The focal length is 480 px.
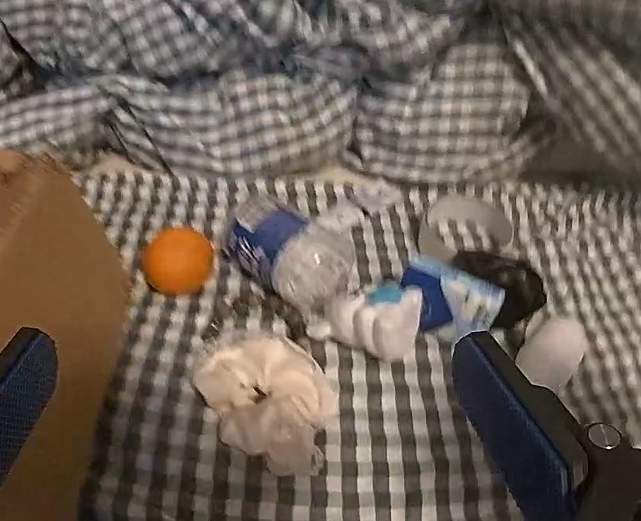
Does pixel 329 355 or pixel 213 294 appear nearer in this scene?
pixel 329 355

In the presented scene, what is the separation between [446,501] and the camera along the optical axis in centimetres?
26.0

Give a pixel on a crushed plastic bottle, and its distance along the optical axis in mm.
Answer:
(294,251), 338 mm

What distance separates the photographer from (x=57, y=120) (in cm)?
41.1

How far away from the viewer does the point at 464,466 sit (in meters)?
0.28

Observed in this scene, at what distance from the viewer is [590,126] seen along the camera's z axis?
38.2 cm

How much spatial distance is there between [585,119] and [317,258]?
279mm

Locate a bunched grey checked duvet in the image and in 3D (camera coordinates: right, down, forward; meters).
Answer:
(272, 13), at (-0.037, -0.207, 0.369)

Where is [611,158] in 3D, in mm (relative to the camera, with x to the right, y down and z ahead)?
(281, -85, 393)

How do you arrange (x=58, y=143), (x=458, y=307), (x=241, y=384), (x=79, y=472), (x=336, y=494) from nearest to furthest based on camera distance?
(x=79, y=472)
(x=336, y=494)
(x=241, y=384)
(x=458, y=307)
(x=58, y=143)

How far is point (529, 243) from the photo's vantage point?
1.379 feet

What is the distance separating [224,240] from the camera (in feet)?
1.34

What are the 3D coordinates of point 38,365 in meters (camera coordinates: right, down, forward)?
(-0.064, 0.026, 0.096)

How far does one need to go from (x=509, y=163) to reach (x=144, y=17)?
1.291 feet

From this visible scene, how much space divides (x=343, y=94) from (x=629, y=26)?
0.922 feet

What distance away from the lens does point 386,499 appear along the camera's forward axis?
25.9 centimetres

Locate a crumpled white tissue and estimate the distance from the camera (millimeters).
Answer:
(263,401), 279 millimeters

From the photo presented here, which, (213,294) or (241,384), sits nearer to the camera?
(241,384)

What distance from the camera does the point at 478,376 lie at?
0.348 feet

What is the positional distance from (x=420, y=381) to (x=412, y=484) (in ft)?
0.26
